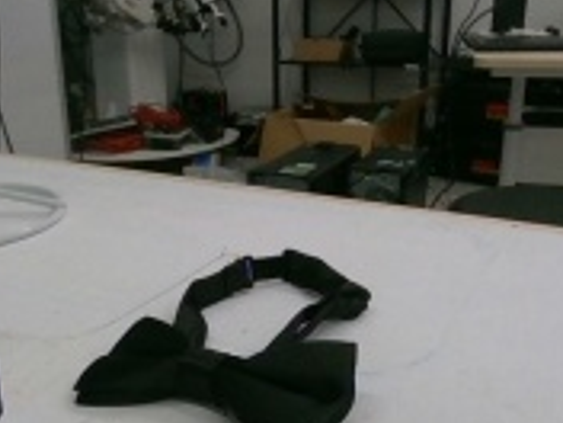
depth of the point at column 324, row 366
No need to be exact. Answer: 0.22 meters
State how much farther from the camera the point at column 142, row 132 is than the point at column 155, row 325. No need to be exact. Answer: 2.85 meters
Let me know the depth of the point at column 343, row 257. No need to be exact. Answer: 0.37 meters
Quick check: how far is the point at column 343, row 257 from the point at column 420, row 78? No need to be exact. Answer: 2.73 meters
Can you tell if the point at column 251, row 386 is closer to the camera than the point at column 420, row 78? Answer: Yep
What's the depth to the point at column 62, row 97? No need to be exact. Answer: 2.50 meters
